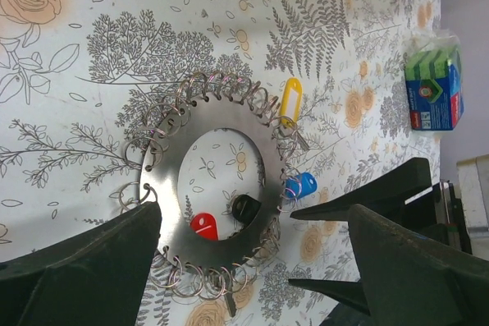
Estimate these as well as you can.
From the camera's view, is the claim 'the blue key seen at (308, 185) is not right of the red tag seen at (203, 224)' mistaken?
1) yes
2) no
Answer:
1) yes
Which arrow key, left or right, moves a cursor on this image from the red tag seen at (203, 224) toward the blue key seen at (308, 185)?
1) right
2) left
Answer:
1) right
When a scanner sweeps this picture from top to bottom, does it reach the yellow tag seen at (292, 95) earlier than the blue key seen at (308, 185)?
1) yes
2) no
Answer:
1) yes
